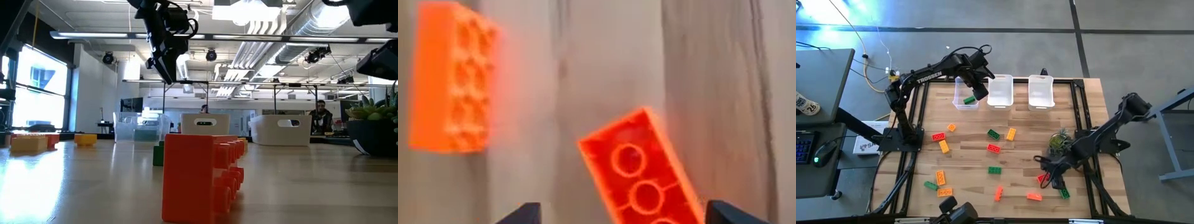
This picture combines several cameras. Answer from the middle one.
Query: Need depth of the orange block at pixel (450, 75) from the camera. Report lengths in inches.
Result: 6.8 inches
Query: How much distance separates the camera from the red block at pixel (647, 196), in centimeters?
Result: 15.7 centimeters
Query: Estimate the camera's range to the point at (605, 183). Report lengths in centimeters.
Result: 16.1 centimeters
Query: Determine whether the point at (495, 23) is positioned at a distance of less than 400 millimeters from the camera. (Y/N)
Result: Y
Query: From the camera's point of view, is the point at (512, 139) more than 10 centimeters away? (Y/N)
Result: Y
